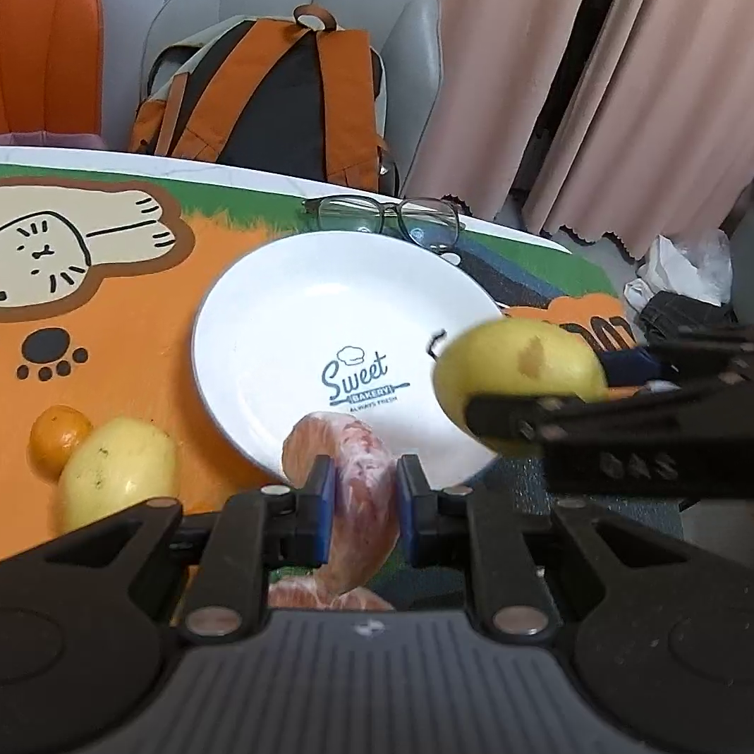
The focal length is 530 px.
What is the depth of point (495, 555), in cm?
7.7
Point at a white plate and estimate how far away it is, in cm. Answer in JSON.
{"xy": [312, 322], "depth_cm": 35.5}
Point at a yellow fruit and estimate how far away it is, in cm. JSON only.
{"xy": [532, 357], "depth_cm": 20.2}
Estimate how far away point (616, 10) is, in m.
1.130
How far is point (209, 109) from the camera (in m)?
0.621
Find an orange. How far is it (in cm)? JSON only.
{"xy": [61, 427], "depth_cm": 24.6}
